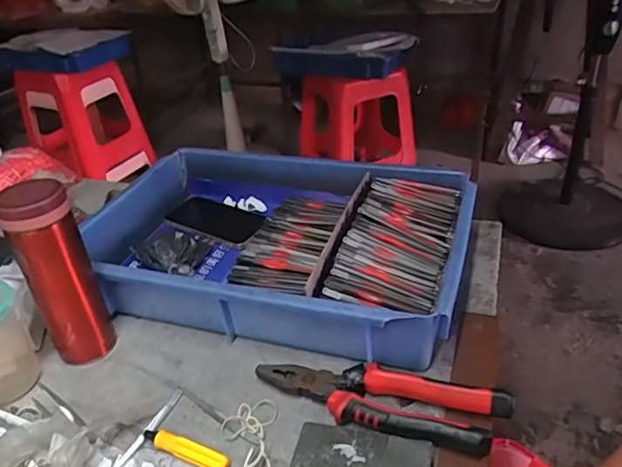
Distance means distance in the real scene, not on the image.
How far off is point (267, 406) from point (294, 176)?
1.181 ft

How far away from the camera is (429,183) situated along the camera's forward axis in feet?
2.27

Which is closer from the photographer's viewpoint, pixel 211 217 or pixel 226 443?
pixel 226 443

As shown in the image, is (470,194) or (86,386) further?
(470,194)

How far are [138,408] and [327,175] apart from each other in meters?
0.39

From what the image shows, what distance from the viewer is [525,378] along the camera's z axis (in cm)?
128.5

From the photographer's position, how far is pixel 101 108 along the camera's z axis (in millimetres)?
2381

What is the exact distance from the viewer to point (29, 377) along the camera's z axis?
54.5 centimetres

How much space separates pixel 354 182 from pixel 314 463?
0.42 m

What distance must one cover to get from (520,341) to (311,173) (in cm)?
91.8

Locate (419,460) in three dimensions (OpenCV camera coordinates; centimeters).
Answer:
(8.2, 17.2, 41.1)

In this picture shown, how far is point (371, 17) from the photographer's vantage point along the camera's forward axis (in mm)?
2482

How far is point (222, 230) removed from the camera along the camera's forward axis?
2.781ft

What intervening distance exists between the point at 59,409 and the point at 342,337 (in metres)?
0.27

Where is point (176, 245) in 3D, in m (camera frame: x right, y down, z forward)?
(-0.169, 0.015, 0.682)

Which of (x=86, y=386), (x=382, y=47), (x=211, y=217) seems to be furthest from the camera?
(x=382, y=47)

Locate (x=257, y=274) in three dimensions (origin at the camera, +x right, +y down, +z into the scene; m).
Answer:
(-0.062, 0.047, 0.625)

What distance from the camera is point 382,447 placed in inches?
16.60

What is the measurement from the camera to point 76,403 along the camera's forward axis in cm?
51.9

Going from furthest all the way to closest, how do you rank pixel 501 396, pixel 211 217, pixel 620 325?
pixel 620 325 > pixel 211 217 > pixel 501 396

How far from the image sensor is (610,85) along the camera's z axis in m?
2.08

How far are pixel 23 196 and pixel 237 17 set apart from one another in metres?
2.11

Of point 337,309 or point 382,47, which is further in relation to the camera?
point 382,47
